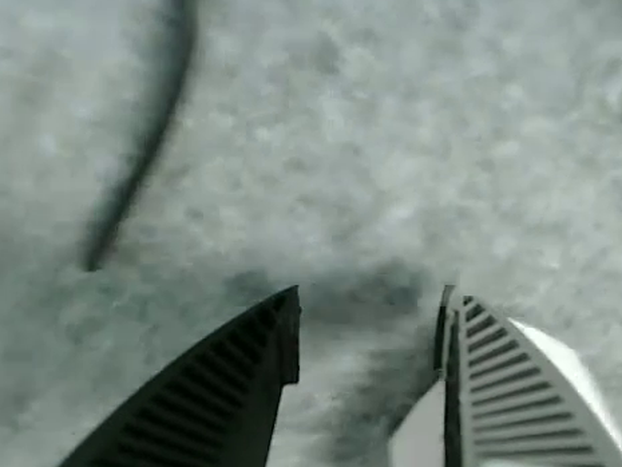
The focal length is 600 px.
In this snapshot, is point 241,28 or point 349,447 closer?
point 241,28

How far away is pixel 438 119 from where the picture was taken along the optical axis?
106 millimetres

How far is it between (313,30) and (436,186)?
3.7cm

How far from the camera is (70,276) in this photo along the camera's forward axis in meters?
0.125

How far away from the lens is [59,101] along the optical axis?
4.22 inches

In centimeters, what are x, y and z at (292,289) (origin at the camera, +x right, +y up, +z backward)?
(-0.4, -1.1, -12.3)

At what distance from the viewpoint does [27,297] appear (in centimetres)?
12.8

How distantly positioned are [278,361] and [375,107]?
0.051 m

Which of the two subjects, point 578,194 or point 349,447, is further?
point 349,447

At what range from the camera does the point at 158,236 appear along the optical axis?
0.119 m

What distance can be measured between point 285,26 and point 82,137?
4.2 cm

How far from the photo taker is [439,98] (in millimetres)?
104

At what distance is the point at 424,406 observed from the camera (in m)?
0.139

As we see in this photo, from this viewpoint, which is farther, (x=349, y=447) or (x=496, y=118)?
(x=349, y=447)

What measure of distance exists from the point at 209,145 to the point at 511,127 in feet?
0.180

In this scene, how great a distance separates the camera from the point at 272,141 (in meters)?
0.109

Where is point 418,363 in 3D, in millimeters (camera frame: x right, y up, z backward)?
(24, -29, -135)

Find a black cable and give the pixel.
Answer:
(166,74)
